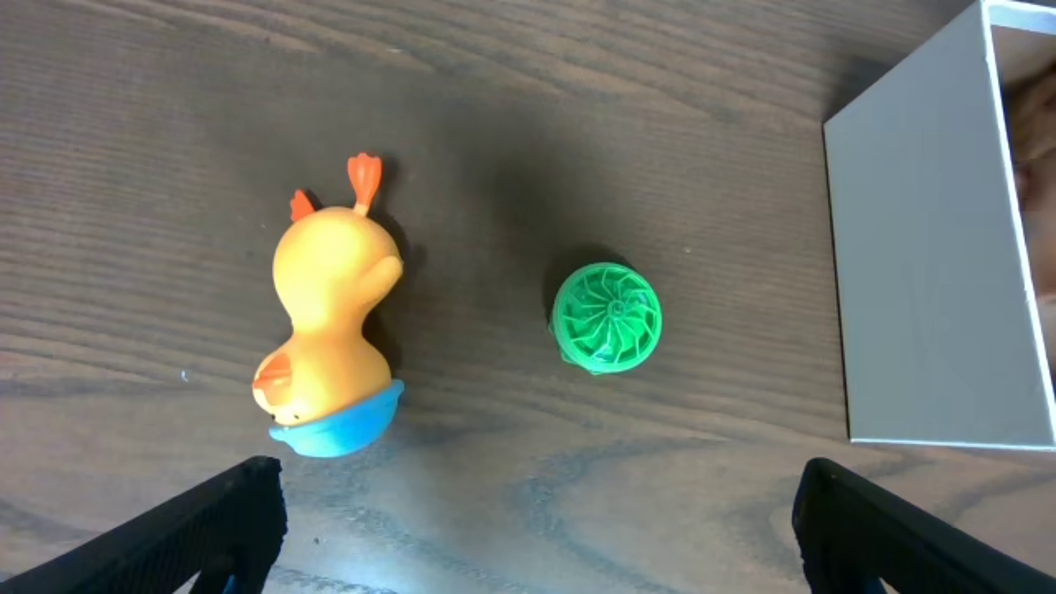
the green ball at (x=606, y=314) how wide
[1] 33 millimetres [2] 53 millimetres
2
Please tell me the depth of the green ball at (x=606, y=314) as seen from the camera.
[1] 114 millimetres [2] 243 millimetres
2
Compute the depth of the yellow duck at (x=330, y=330) in camera coordinates.
[1] 110 millimetres [2] 417 millimetres [3] 215 millimetres
3
